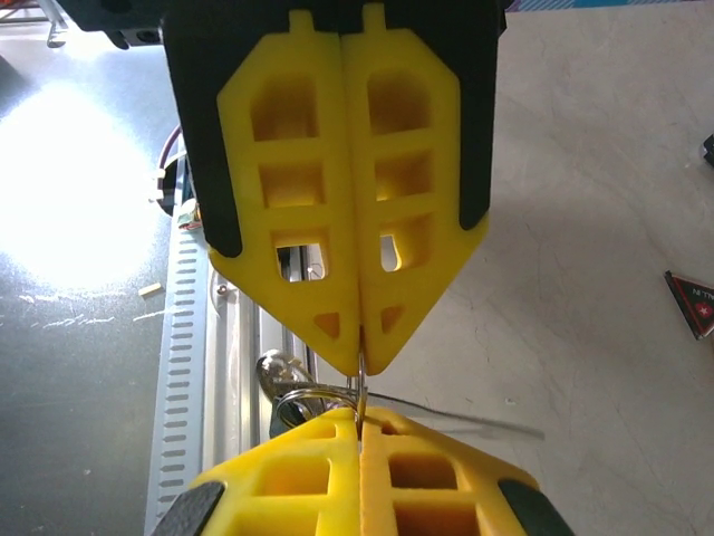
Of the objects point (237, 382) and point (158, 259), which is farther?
point (158, 259)

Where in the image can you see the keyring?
(299,393)

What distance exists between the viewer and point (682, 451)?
35.8 centimetres

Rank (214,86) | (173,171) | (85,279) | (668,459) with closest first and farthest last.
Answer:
(214,86) < (668,459) < (85,279) < (173,171)

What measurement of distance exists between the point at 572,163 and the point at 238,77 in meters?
0.51

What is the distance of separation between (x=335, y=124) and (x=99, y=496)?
0.39m

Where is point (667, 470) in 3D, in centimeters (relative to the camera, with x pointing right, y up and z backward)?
(25.6, -16.3, -35.2)

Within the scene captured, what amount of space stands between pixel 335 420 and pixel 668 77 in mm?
676

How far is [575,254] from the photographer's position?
438 mm

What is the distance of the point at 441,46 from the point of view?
0.07 m

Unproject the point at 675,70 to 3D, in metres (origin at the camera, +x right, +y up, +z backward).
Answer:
(0.415, 0.255, -0.557)

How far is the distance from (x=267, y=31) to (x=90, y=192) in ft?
1.58

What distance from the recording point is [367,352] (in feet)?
0.28

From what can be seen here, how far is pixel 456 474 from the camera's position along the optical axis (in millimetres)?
67

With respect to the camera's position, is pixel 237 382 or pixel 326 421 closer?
pixel 326 421

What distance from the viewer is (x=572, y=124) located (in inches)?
20.25

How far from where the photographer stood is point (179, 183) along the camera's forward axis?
47.3 cm

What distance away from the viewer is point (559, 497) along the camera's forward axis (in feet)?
1.12
